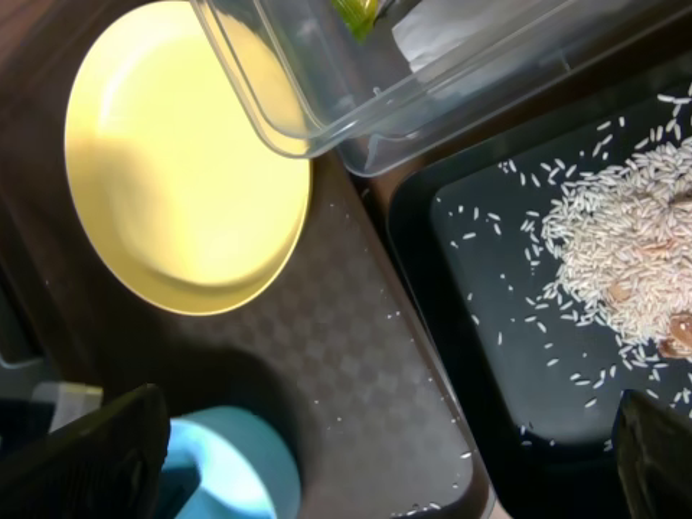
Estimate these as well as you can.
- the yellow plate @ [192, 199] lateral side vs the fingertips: Left
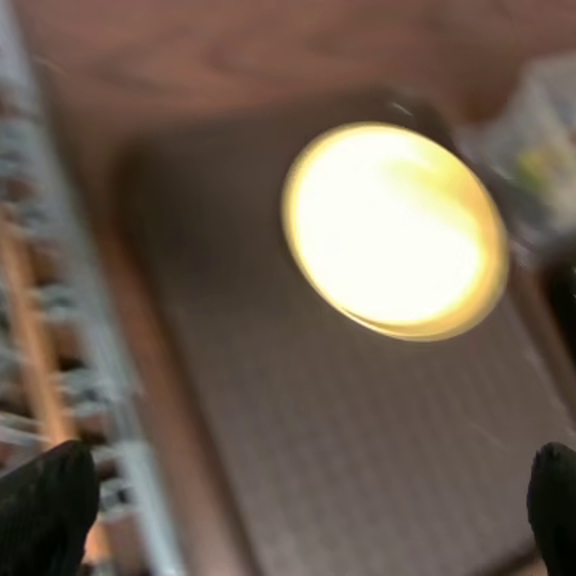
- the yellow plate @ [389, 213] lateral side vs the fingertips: Right
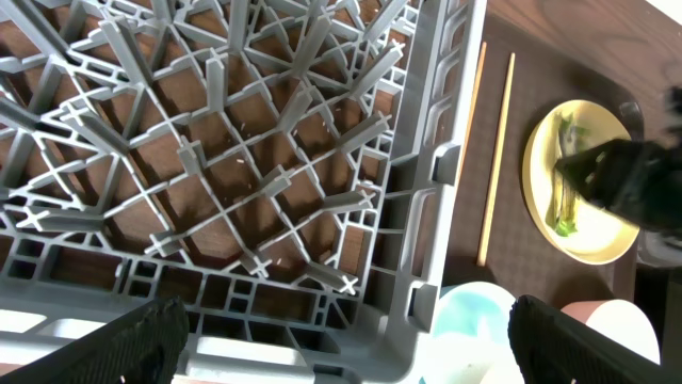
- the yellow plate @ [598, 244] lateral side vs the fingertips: Right
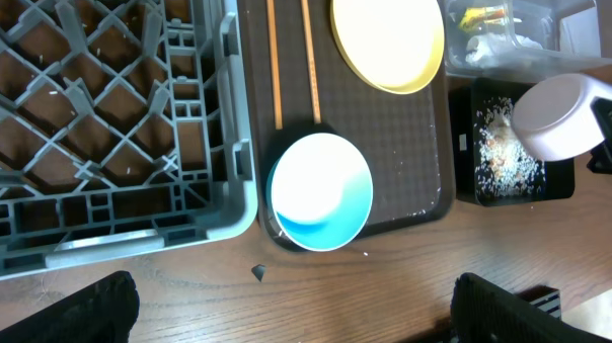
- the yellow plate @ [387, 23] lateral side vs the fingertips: Right
